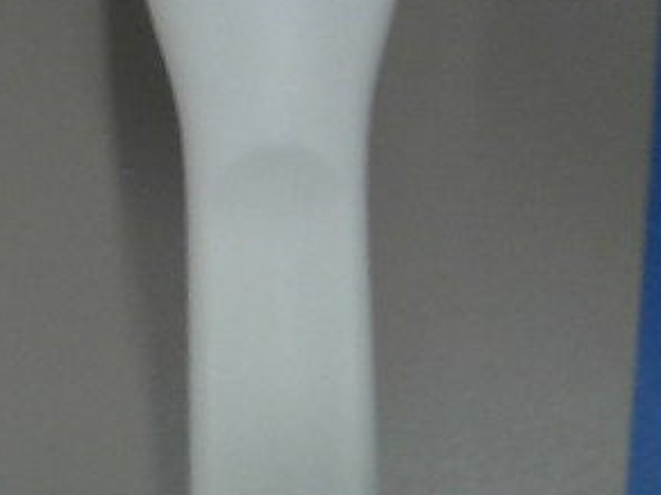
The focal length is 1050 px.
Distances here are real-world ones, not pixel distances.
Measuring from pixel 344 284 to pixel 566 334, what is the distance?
11.0cm

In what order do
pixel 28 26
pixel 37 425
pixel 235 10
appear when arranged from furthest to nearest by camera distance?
1. pixel 37 425
2. pixel 28 26
3. pixel 235 10

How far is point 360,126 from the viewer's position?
0.496ft

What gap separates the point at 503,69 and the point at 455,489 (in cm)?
9.8

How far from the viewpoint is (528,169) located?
0.768 feet

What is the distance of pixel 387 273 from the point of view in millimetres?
241

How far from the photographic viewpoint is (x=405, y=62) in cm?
22.7

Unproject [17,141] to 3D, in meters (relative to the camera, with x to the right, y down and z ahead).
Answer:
(-0.072, -0.024, 0.233)

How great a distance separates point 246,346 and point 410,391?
0.361ft

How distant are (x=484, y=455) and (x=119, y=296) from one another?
0.302 ft

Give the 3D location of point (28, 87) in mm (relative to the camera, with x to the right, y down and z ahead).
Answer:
(-68, -36, 230)

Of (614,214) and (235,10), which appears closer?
(235,10)

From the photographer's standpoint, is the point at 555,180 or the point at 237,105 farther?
the point at 555,180

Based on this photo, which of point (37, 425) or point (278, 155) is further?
point (37, 425)

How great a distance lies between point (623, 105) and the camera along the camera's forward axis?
23.0 centimetres

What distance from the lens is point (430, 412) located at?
250mm

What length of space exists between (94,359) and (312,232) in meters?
0.119

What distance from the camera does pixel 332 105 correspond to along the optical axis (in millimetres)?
146

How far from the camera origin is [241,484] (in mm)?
145

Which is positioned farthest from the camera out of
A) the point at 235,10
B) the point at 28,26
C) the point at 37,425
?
the point at 37,425

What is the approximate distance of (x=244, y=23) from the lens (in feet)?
0.467

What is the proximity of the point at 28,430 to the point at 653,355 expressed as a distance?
146 millimetres

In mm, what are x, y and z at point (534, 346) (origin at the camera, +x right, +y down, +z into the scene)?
(45, 22, 246)
